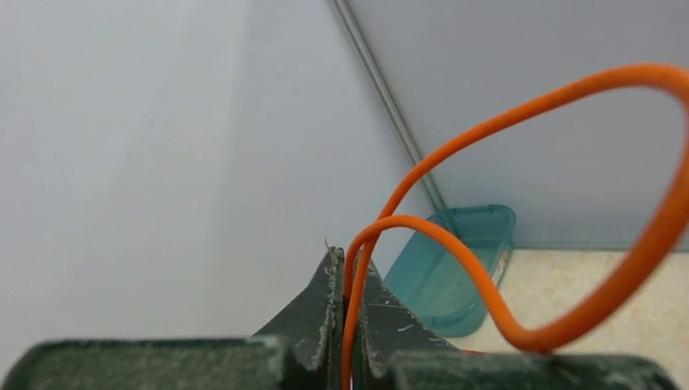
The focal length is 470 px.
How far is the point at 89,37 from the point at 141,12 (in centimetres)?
9.0

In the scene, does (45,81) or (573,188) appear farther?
(573,188)

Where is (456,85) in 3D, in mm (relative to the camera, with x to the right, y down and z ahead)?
(233, -228, 968)

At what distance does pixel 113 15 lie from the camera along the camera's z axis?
66.5 centimetres

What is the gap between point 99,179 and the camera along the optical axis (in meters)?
0.646

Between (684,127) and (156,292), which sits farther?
(684,127)

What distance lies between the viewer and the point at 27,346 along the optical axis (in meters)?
0.578

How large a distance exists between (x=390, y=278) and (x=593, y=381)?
1.043 meters

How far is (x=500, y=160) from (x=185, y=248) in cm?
67.5

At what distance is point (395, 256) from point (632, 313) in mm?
490

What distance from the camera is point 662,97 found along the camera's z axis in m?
0.758

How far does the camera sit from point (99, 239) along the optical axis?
0.643 metres

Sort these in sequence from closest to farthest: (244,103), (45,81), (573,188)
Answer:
(45,81), (244,103), (573,188)

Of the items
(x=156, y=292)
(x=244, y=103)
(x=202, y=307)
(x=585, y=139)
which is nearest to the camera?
(x=156, y=292)

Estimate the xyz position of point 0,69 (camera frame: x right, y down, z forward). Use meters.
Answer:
(-0.422, -0.154, 0.567)

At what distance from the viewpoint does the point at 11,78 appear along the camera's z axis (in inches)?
22.61

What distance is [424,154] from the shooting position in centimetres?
112.5

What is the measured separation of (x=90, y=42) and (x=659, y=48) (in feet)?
2.790

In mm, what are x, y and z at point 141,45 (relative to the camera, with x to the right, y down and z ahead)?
(-303, -223, 692)

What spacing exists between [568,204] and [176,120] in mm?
792

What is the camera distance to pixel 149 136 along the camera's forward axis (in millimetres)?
697

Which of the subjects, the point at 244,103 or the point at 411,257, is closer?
the point at 244,103

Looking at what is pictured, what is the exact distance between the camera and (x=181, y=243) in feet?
2.381
